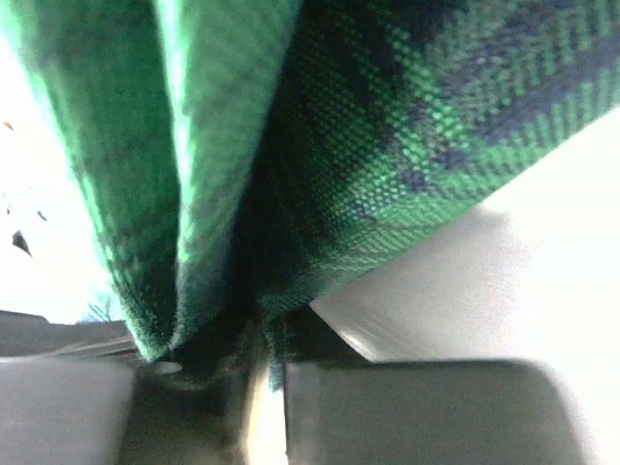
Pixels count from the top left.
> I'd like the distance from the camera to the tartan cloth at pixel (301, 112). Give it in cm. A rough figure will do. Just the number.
8
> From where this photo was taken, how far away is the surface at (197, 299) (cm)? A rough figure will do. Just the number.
9
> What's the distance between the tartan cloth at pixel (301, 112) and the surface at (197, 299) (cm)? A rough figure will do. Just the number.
4
